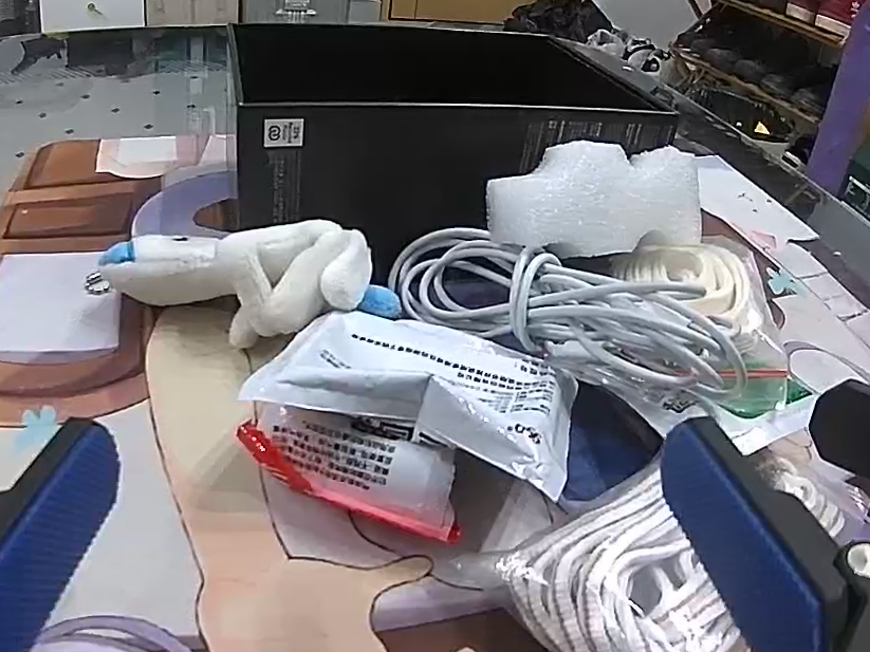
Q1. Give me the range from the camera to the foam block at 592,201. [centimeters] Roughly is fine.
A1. Approximately 21 centimeters.

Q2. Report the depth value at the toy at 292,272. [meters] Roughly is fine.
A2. Approximately 0.20 meters.

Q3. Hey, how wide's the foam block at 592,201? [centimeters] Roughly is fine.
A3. I'd say 4 centimeters.

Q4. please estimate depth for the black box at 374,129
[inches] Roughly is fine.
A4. About 9 inches.

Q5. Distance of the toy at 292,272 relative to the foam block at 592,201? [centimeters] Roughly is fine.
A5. That's roughly 10 centimeters.

